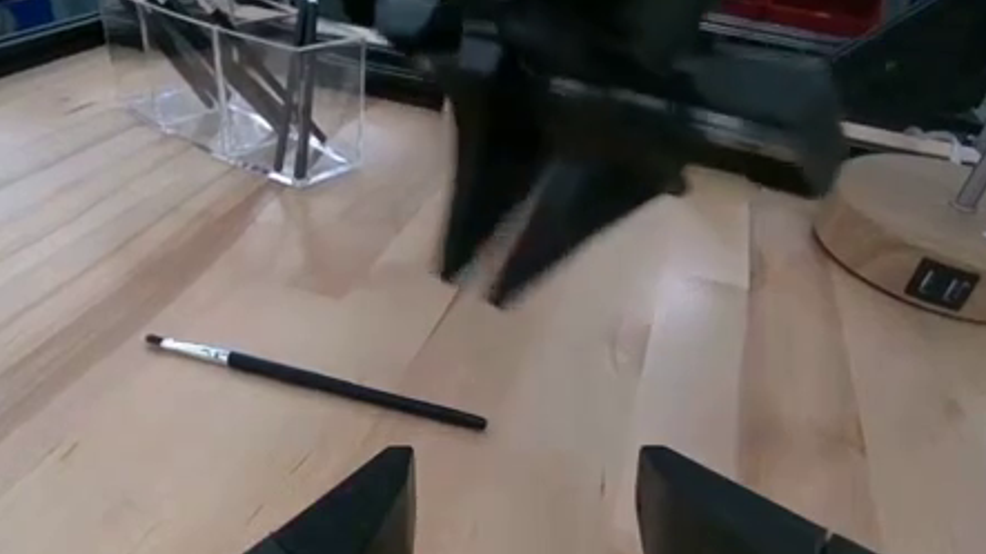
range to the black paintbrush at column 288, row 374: 28.3 centimetres
